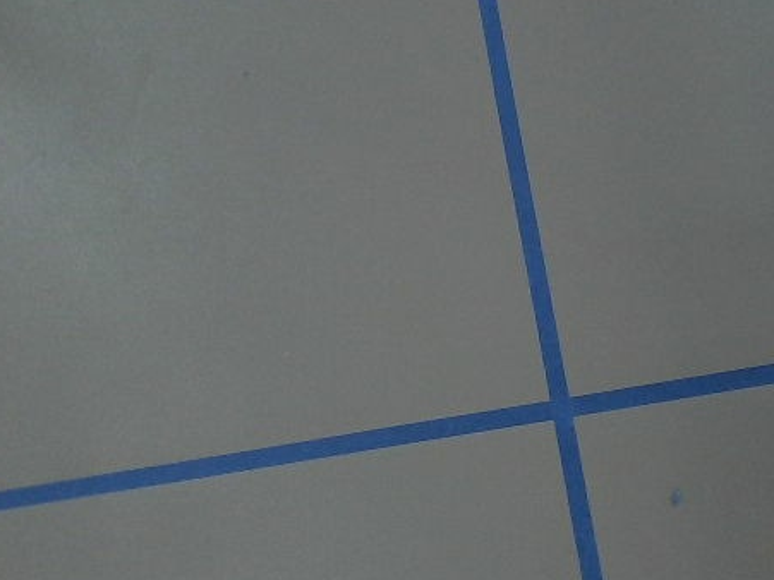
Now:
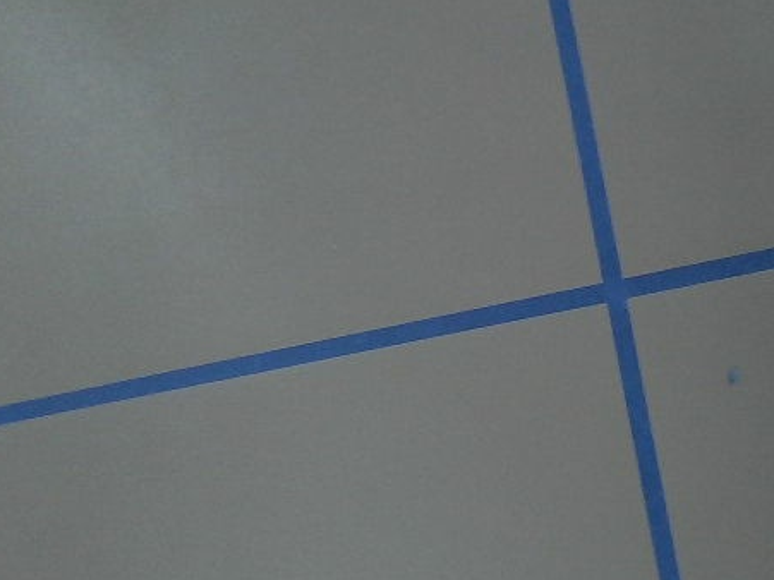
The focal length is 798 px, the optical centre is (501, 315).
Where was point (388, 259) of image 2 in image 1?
[339, 370]
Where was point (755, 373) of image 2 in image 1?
[696, 495]
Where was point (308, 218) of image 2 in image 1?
[260, 325]
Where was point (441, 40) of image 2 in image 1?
[401, 159]
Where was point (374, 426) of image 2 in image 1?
[317, 538]
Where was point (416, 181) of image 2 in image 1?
[370, 293]
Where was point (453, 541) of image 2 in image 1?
out of view
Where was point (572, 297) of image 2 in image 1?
[519, 414]
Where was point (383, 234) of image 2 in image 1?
[335, 344]
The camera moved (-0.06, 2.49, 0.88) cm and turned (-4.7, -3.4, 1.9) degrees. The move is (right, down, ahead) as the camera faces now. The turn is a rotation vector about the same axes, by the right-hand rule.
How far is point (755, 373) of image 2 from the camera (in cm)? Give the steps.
Same point in image 1: (696, 495)
Lens distortion: small
Without the rotation = (696, 495) rotated by (4.7, 3.4, -1.9) degrees = (749, 422)
Disparity in y = 422 - 373 = 49 px
Pixels from centre = 422 - 315 = 107 px
Depth = (focal length · move down - pixels from centre · move ahead) / disparity = (798 · 2.49 - 107 · 0.88) / 49 = (1987.02 - 94.16) / 49 = 1892.86 / 49 = 38.6 cm
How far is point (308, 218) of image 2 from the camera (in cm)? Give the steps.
Same point in image 1: (260, 325)
Lens distortion: small
Without the rotation = (260, 325) rotated by (4.7, 3.4, -1.9) degrees = (310, 267)
Disparity in y = 267 - 218 = 49 px
Pixels from centre = 267 - 315 = -48 px
Depth = (focal length · move down - pixels from centre · move ahead) / disparity = (798 · 2.49 - (-48) · 0.88) / 49 = (1987.02 - (-42.24)) / 49 = 2029.26 / 49 = 41.4 cm
